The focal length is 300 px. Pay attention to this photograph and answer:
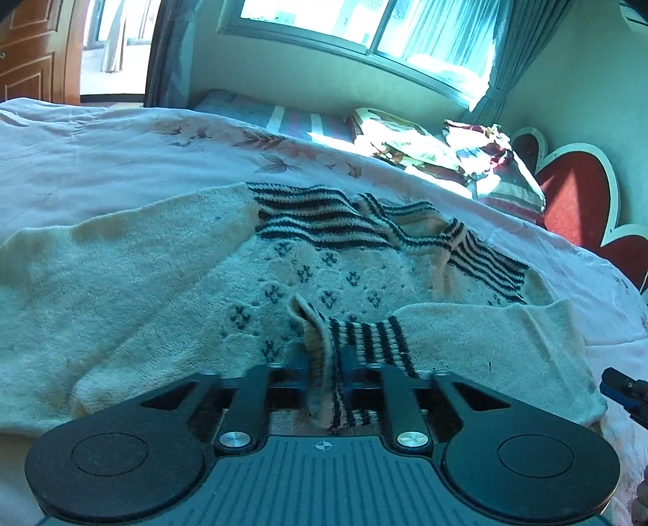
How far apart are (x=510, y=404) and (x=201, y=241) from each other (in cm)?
18.9

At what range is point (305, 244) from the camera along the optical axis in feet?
0.710

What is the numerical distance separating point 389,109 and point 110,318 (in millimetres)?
1875

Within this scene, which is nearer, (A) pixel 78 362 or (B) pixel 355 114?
(A) pixel 78 362

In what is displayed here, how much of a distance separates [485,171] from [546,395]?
1.308m

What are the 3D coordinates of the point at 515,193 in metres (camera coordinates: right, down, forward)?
(0.887, -0.408, 1.164)

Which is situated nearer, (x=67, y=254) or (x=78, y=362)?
(x=78, y=362)

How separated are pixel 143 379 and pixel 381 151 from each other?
1.228 meters

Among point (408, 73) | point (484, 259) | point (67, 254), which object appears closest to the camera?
point (67, 254)

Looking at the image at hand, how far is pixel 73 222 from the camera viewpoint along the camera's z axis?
0.557 ft

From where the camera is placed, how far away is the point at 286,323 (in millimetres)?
171

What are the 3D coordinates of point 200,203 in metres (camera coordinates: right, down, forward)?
(-0.095, -0.058, 0.211)

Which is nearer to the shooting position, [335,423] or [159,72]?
[335,423]

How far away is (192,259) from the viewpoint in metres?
0.176

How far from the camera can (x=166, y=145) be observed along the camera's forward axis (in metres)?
0.278

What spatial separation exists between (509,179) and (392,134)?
587 millimetres

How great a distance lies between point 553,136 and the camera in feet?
4.455

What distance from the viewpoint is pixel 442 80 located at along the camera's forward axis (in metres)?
1.532

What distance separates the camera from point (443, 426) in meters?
0.072

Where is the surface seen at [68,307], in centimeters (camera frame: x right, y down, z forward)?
(-14.9, 1.6, 12.8)

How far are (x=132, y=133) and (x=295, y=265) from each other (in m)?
0.282

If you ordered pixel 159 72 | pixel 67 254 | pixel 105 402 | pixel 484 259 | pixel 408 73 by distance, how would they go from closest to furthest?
pixel 105 402 < pixel 67 254 < pixel 484 259 < pixel 159 72 < pixel 408 73

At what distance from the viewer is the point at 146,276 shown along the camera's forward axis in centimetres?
15.8
